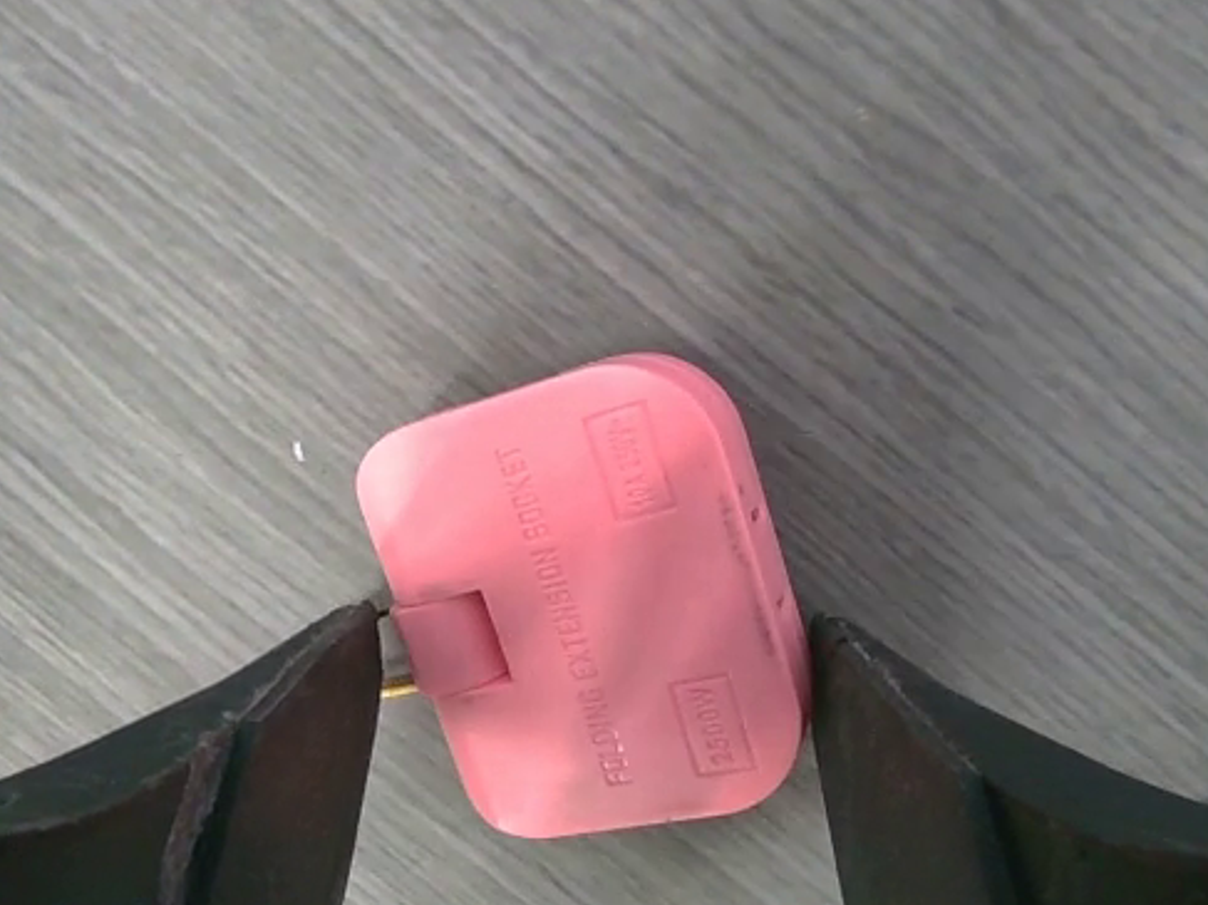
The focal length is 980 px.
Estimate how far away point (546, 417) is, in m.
0.127
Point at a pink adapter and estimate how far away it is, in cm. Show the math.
Pixel: (576, 544)
Endpoints: (526, 384), (660, 820)
Size in pixels = sqrt((660 - 526)**2 + (820 - 384)**2) = 456 px
Actual size ~ 6.5 cm
Distance = focal length * actual size / size in pixels = 980 * 6.5 / 456 = 14.0 cm
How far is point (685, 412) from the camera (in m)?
0.124
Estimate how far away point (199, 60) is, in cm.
14.3
